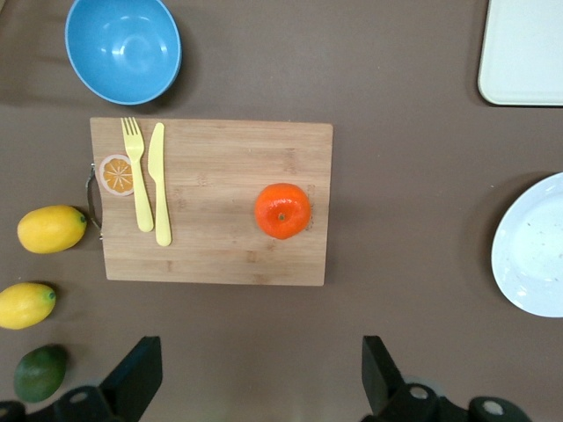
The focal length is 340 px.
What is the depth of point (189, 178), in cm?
47.5
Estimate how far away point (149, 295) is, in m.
0.528
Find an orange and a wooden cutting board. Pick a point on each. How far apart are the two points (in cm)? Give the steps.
Orange: at (282, 207), depth ≈ 42.8 cm
Wooden cutting board: at (220, 162), depth ≈ 47.0 cm
Offset in the image plane ≈ 10.7 cm
Depth offset = 47.0 − 42.8 = 4.2 cm
Distance = √(offset in the image plane² + depth offset²) = √(10.7² + 4.2²) = 11.5 cm
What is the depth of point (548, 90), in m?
0.456
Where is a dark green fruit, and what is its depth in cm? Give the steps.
Position in the image: (41, 369)
Opposite edges: (40, 347), (40, 400)
Span in the image = 400 − 347 = 53 px
Real span ≈ 7.6 cm
Depth = focal length × real span / span in the image = 340 × 7.6 / 53 = 48.8 cm
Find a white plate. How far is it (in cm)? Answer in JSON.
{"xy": [529, 237], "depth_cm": 50.6}
